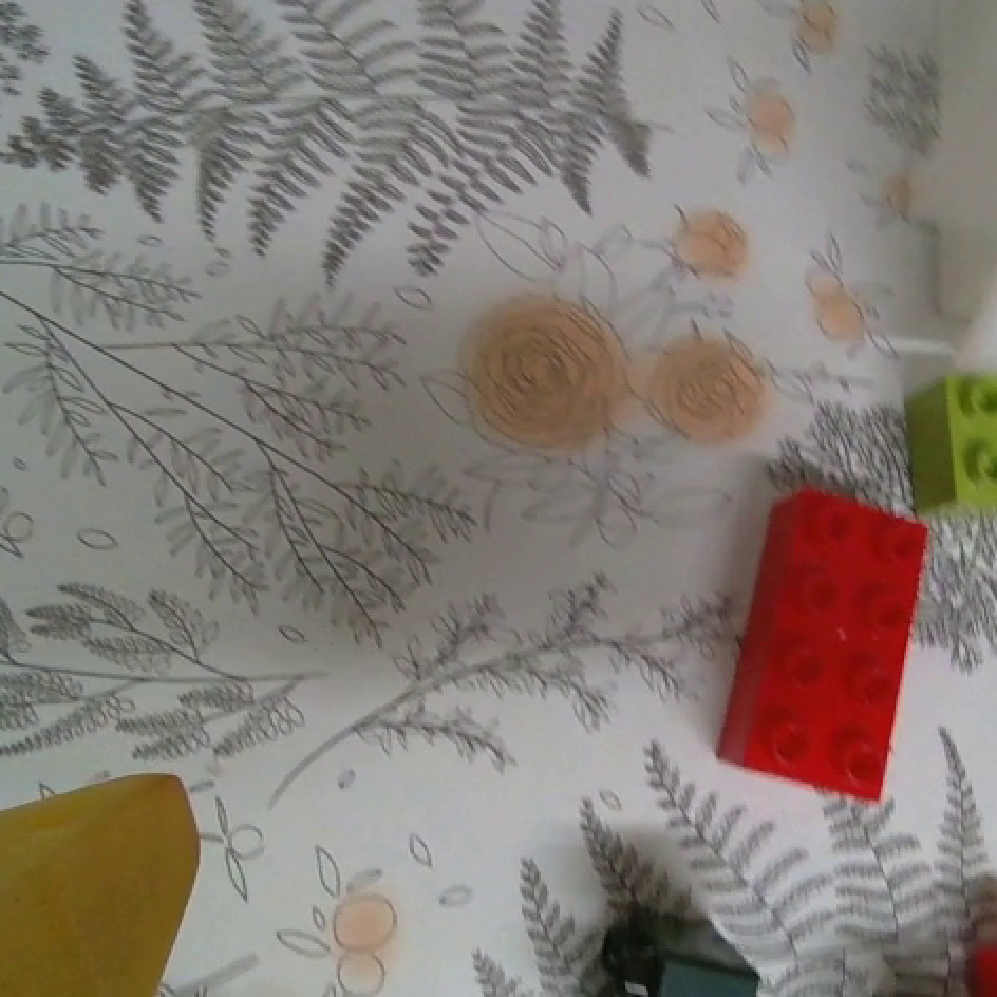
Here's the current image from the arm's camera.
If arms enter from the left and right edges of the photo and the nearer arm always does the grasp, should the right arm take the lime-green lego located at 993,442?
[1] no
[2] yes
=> 2
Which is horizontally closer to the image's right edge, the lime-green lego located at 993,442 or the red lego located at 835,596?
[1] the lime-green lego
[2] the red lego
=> 1
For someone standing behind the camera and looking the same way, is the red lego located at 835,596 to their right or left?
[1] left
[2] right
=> 2
